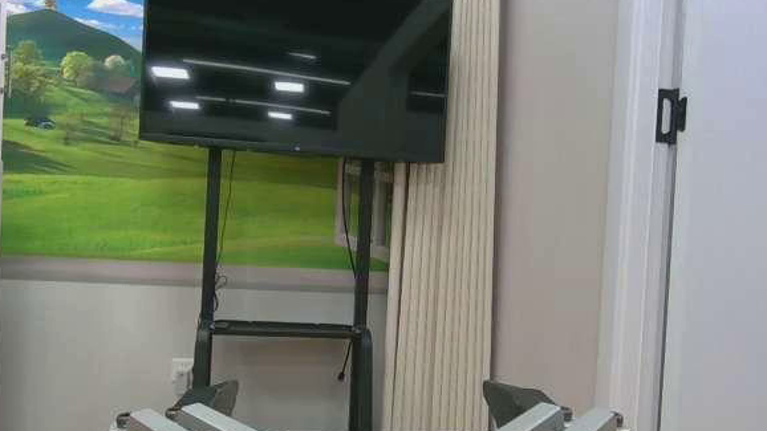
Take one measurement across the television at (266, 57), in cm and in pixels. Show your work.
True size ≈ 94.0 cm
Endpoints: (144, 48), (445, 71)
Size in the image = √((445 - 144)² + (71 - 48)²) = 302 px
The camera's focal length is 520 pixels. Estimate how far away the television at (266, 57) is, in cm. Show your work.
Distance from the camera = focal length × true size / size in the image = 520 × 94.0 / 302 = 161.9 cm
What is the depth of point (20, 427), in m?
1.823
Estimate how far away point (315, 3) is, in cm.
160.9
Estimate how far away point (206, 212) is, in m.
1.721
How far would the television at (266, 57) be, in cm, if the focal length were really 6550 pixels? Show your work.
Distance from the camera = focal length × true size / size in the image = 6550 × 94.0 / 302 = 2038.7 cm
